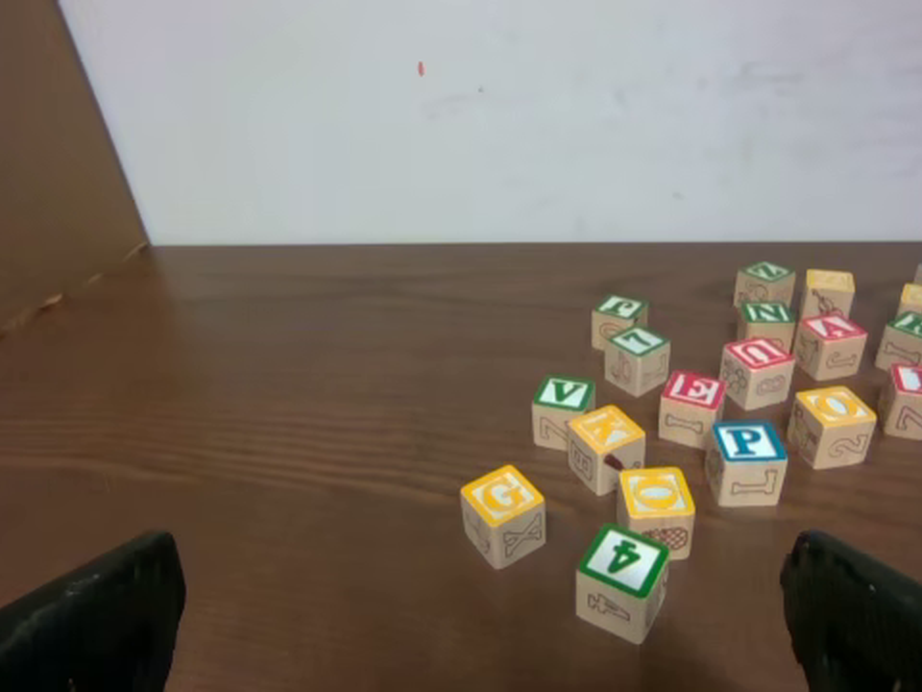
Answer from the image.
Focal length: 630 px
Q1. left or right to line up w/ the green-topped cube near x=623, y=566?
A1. It's right for the green-topped cube near x=623, y=566.

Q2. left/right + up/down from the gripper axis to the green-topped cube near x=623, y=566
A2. It's 60 millimeters right and 120 millimeters down.

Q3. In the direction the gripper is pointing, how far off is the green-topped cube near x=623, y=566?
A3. Still 118 millimeters.

